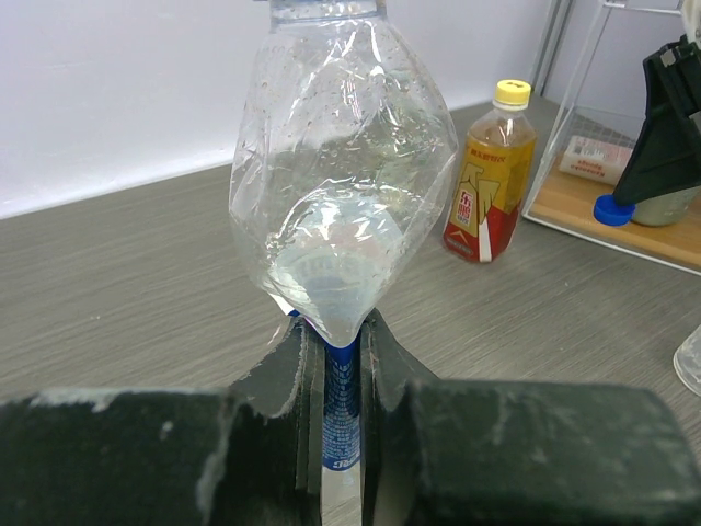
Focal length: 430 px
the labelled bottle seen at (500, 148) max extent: 182 mm.
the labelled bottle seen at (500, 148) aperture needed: 65 mm.
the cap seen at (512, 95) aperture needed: 28 mm.
